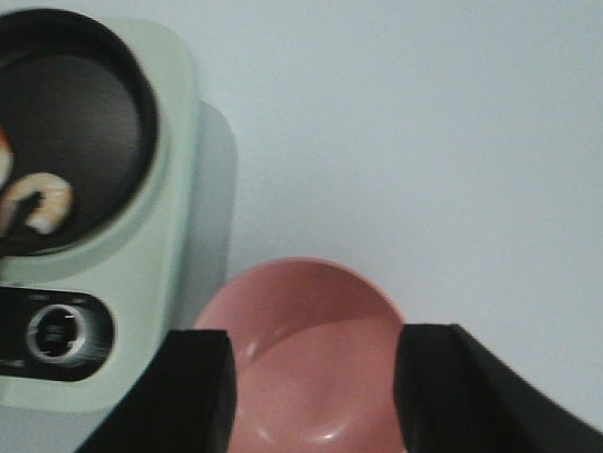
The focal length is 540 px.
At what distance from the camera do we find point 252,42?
0.41m

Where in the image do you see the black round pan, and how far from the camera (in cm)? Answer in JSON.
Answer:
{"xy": [62, 111], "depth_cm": 34.4}

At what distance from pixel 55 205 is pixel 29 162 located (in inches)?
1.53

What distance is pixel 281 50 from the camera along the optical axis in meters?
0.41

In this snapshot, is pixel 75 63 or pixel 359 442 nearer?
pixel 359 442

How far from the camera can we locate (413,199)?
367 mm

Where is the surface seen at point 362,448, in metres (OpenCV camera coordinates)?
(0.034, 0.125, 0.312)

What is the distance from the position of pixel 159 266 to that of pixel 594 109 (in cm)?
30.7

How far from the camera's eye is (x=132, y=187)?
0.32m

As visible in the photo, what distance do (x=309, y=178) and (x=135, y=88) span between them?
0.414 ft

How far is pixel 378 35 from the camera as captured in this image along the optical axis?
0.41 metres

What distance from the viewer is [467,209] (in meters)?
0.36

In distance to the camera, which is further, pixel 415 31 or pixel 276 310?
pixel 415 31

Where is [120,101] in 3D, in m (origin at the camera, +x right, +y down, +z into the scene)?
(-0.113, -0.078, 0.339)

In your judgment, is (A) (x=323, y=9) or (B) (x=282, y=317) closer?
(B) (x=282, y=317)

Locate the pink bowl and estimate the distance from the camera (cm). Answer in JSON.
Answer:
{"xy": [310, 377], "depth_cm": 32.0}

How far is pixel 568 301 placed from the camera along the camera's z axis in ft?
1.12

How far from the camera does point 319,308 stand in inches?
12.64

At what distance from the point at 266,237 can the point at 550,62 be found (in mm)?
236
